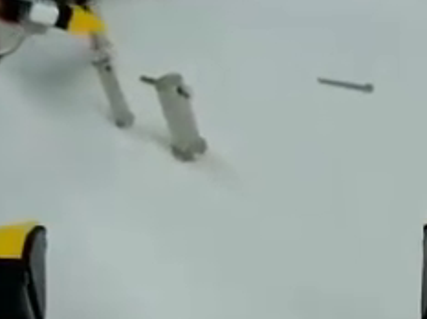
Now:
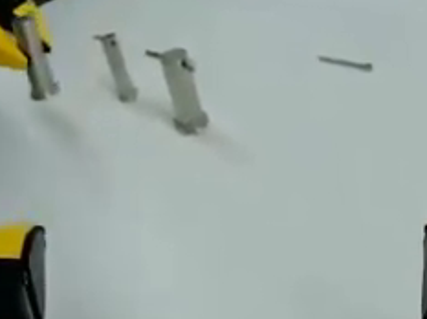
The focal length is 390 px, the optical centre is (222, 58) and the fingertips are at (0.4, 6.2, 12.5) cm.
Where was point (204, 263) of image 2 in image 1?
[202, 288]
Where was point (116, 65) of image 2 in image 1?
[111, 90]
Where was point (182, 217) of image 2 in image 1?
[180, 243]
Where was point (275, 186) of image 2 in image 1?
[274, 211]
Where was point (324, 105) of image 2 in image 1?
[322, 127]
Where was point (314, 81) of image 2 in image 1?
[312, 103]
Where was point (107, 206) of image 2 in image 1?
[104, 231]
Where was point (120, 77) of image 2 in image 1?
[115, 103]
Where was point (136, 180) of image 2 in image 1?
[133, 206]
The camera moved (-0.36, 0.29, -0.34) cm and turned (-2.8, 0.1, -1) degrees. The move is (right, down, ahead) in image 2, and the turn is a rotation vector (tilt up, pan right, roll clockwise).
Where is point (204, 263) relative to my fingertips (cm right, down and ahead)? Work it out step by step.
Same point in image 1: (202, 288)
Lens distortion: too large to triangulate
Estimated depth ≈ 19.5 cm
Right of the camera ≈ -1.0 cm
Down from the camera ≈ 11.4 cm
Offset = (right, down, depth) − fingertips = (-1.0, 11.4, 19.5) − (0.4, 6.2, 12.5) = (-1.4, 5.2, 7.0) cm
Between the fingers? no
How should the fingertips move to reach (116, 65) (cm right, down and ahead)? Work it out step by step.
Same point in image 1: (111, 90)
Lens distortion: small
With the camera's turn undone = (111, 90) rotated by (2.8, -0.1, 1) degrees = (110, 69)
Shift in x = 110 − 116 = -6 px, too small to triangulate
Estimated depth ≈ 33.0 cm
Right of the camera ≈ -9.2 cm
Down from the camera ≈ 0.6 cm
Offset = (right, down, depth) − fingertips = (-9.2, 0.6, 33.0) − (0.4, 6.2, 12.5) = (-9.6, -5.6, 20.5) cm
Between the fingers? no
